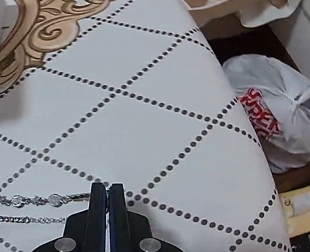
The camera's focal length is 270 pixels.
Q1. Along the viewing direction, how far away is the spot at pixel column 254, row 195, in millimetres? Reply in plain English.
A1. The spot at pixel column 254, row 195 sits about 141 millimeters away.

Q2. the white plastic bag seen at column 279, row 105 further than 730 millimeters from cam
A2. nope

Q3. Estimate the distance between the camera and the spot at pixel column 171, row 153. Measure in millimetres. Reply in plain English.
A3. The spot at pixel column 171, row 153 sits about 150 millimeters away.

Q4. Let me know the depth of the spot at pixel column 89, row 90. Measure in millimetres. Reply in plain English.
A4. 166 millimeters.

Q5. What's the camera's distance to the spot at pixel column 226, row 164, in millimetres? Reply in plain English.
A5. Somewhere near 148 millimeters.

